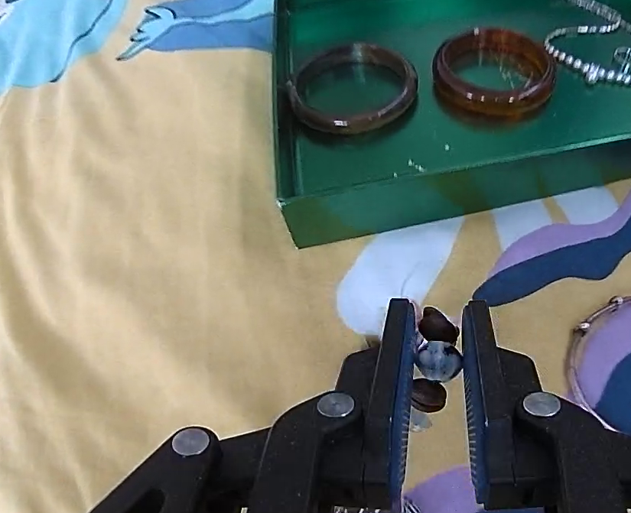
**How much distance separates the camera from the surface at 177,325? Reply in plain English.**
The camera sees the surface at 177,325 at a depth of 21.2 centimeters.

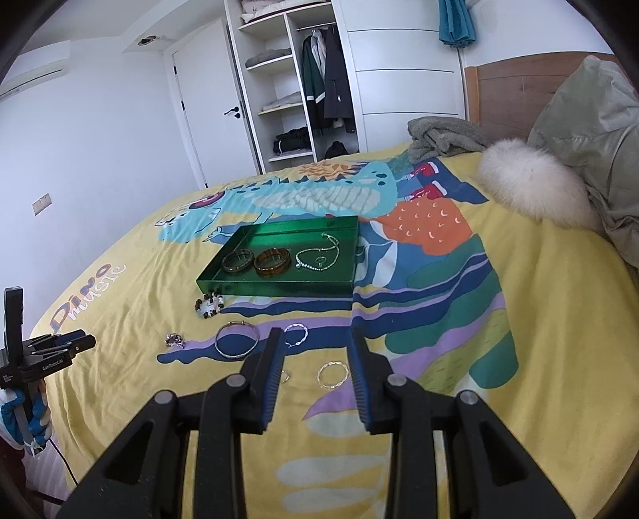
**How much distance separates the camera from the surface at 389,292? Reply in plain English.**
The camera sees the surface at 389,292 at a depth of 35.4 centimeters.

